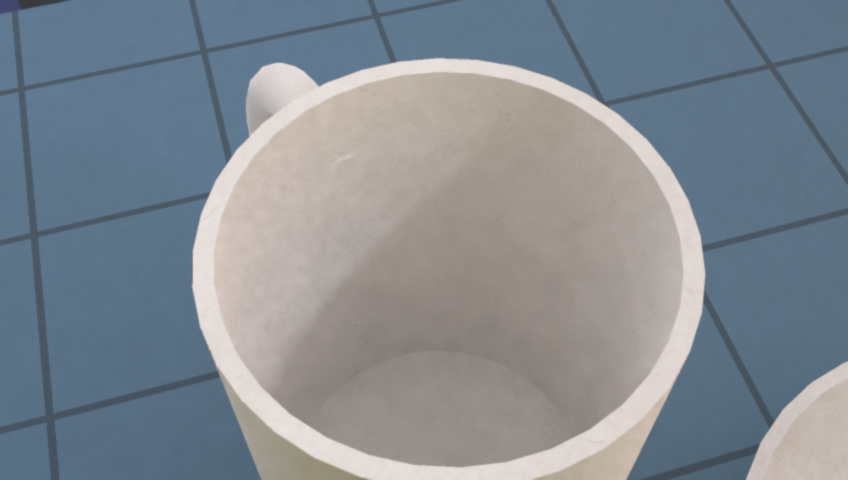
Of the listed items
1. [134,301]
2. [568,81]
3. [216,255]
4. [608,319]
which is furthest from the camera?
[568,81]

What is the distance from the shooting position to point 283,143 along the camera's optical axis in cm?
15.5

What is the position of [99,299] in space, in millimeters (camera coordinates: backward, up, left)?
(-254, -16, 85)

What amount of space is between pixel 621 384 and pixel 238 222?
79 millimetres

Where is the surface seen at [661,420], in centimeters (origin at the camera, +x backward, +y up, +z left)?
(-23.5, -4.4, -5.7)

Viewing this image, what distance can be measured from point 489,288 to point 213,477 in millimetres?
79

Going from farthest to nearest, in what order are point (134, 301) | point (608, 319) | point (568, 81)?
point (568, 81)
point (134, 301)
point (608, 319)

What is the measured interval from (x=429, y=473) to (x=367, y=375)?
0.117 metres

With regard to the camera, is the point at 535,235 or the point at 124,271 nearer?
the point at 535,235

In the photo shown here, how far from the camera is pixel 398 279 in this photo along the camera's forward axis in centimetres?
21.0

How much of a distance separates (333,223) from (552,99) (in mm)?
50

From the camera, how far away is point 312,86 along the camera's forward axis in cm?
17.5

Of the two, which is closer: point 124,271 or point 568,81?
point 124,271

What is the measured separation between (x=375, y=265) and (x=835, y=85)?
0.172m

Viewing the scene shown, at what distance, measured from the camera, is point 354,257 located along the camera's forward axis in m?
0.196

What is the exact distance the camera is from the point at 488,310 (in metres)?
0.220

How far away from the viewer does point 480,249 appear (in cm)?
20.1

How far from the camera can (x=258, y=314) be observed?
0.172 m

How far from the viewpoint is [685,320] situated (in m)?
0.133

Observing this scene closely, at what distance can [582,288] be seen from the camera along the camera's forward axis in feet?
0.618

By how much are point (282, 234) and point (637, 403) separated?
7.2cm

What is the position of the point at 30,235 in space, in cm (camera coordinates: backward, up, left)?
(-26.5, 0.1, 10.7)
